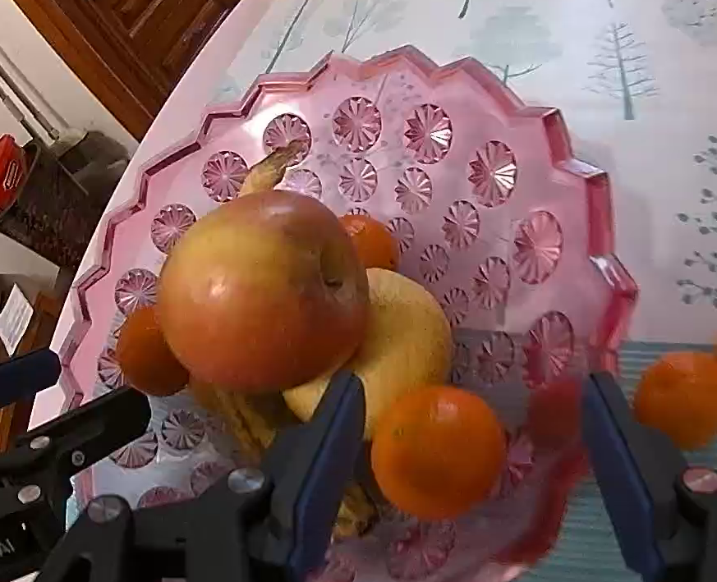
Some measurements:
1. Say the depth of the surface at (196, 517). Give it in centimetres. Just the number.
7.3
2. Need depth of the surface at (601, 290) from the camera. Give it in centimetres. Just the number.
14.4
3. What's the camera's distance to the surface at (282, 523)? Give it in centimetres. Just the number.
7.4
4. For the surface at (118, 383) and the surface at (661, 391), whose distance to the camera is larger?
surface at (118, 383)
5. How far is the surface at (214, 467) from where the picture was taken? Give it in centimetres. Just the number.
23.1
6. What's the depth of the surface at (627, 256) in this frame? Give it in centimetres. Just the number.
21.1
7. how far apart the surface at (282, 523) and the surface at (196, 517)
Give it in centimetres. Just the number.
1.4
